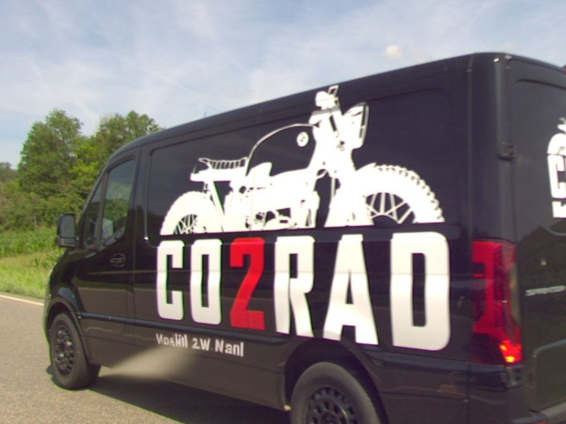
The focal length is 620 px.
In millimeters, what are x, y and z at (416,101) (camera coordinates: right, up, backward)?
(669, 536, -3007)

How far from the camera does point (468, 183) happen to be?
283 centimetres

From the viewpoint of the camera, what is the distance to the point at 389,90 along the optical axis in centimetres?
320

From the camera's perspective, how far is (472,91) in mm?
2779

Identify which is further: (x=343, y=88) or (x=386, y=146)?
(x=343, y=88)

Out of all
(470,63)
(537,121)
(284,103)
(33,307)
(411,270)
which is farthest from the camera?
(33,307)

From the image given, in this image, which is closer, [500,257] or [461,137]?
[500,257]

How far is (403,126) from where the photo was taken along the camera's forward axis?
3.13 m

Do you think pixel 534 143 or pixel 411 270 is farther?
pixel 411 270

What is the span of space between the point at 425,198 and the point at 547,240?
700 mm

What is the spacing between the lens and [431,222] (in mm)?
2930

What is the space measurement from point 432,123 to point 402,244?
612mm

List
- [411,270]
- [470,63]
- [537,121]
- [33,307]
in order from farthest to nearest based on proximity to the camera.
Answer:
1. [33,307]
2. [411,270]
3. [470,63]
4. [537,121]

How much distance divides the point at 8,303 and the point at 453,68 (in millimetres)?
13607

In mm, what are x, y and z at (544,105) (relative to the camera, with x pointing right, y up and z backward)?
(1134, 456, -2545)

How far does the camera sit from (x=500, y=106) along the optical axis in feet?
8.92

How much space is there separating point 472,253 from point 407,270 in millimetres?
391

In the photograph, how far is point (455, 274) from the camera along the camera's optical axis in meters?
2.78

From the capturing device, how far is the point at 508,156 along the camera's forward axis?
2.70 metres

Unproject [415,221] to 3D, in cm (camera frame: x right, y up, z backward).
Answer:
(67, -5, -304)

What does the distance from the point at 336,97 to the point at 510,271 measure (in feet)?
4.73

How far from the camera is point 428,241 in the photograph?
296 centimetres

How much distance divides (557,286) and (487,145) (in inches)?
28.8
